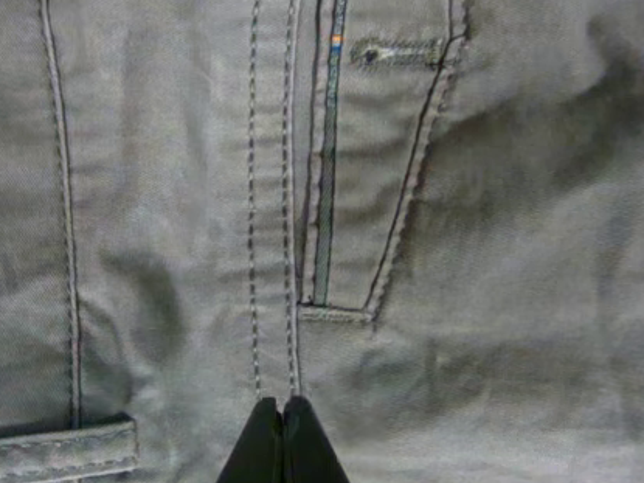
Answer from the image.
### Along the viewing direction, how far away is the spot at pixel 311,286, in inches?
Somewhere near 5.1 inches.

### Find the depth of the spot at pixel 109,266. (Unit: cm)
12.1 centimeters or so.

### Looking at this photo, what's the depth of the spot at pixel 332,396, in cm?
Its depth is about 13.3 centimeters.

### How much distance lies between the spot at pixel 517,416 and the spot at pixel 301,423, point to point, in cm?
8.7 centimeters or so.

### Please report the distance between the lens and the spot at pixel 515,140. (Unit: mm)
137 millimeters, roughly.

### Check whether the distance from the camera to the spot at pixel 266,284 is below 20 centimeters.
yes

